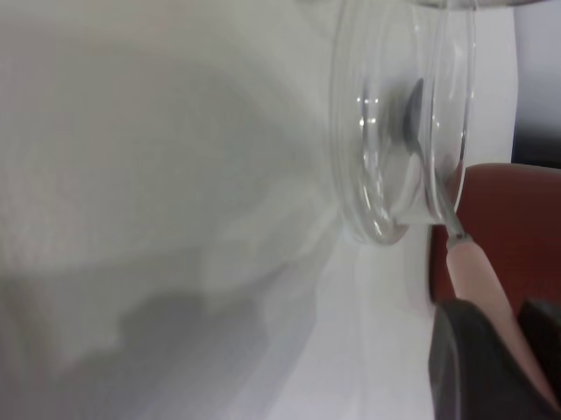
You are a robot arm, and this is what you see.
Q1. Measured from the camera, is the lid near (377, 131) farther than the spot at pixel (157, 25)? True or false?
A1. true

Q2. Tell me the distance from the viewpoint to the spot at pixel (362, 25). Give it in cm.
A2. approximately 16.5 centimetres

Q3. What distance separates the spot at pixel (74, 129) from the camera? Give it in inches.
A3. approximately 3.1 inches

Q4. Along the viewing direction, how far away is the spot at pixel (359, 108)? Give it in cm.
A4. approximately 17.1 centimetres

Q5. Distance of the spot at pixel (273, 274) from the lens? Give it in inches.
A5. approximately 5.5 inches

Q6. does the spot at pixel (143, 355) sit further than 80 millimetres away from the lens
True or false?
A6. true

